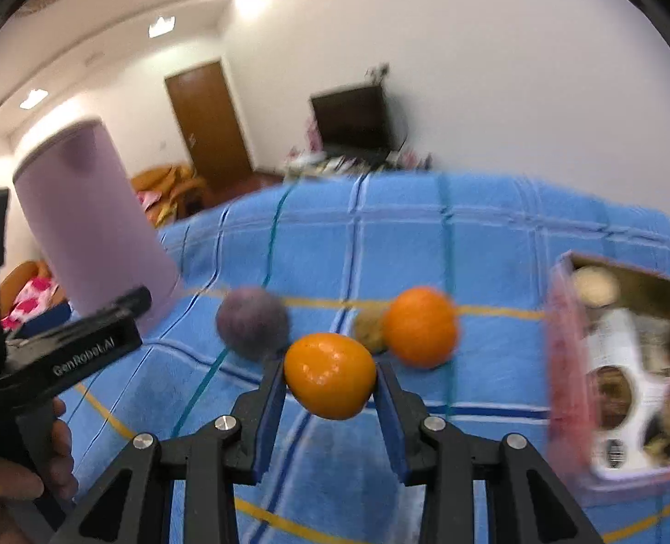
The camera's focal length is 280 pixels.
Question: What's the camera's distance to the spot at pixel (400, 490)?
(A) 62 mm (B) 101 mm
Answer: B

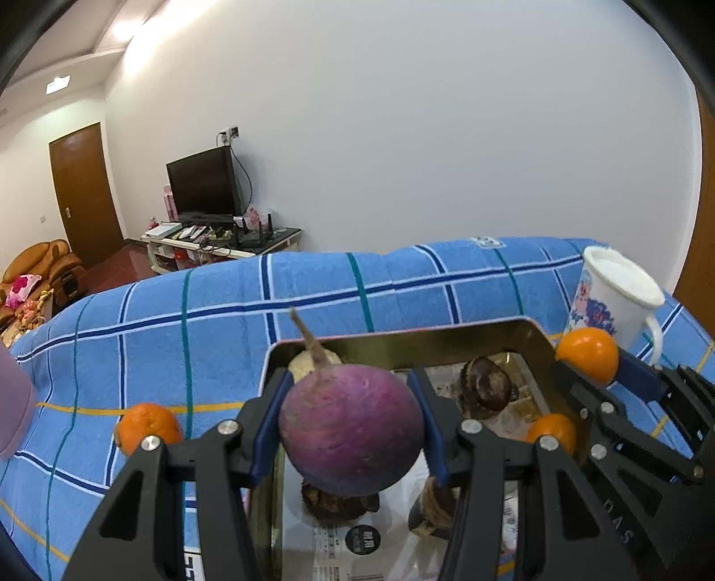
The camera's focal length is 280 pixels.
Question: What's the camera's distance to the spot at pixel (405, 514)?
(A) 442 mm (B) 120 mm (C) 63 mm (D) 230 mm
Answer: B

